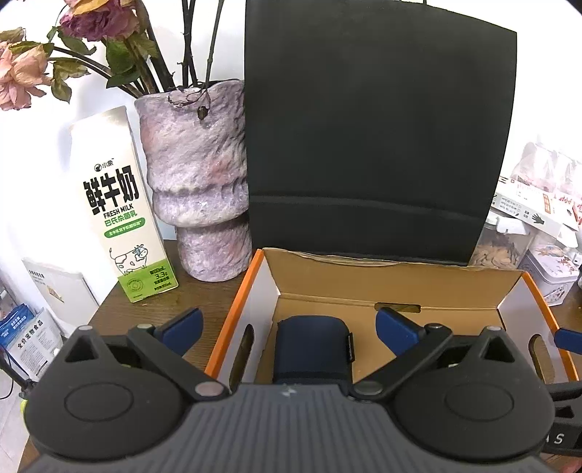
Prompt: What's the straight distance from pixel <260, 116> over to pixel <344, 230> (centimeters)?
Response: 13.6 centimetres

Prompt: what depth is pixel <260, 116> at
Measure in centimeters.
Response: 21.9 centimetres

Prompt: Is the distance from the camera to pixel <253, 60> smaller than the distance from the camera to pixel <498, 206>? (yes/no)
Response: yes

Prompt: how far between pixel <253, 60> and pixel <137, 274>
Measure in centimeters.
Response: 26.7 centimetres

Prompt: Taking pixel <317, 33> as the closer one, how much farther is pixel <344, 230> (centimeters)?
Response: 9.6 centimetres

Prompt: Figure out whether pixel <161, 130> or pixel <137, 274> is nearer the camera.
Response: pixel <161, 130>

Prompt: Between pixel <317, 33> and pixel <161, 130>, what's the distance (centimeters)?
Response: 16.3 centimetres

